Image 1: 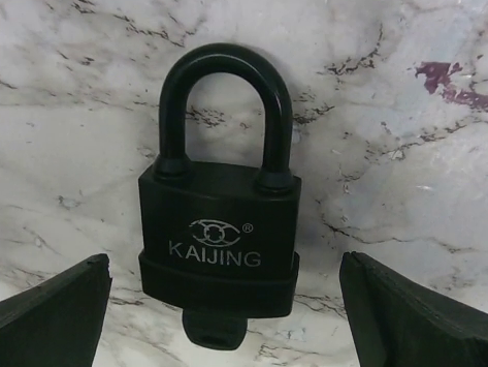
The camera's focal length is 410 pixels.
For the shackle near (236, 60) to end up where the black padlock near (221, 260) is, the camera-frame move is 5 millimetres to the left, 58 millimetres down and 21 millimetres forward.
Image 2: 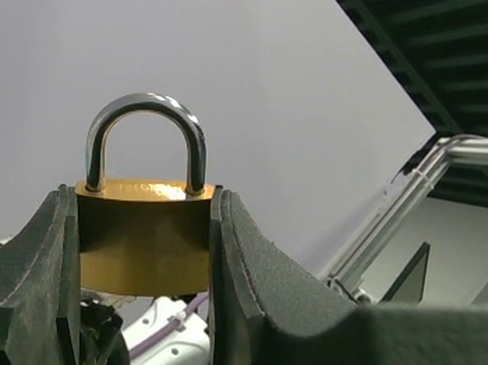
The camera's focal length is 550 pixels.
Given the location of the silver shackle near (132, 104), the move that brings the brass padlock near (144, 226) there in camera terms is 3 millimetres to the left, 30 millimetres up and 2 millimetres back.
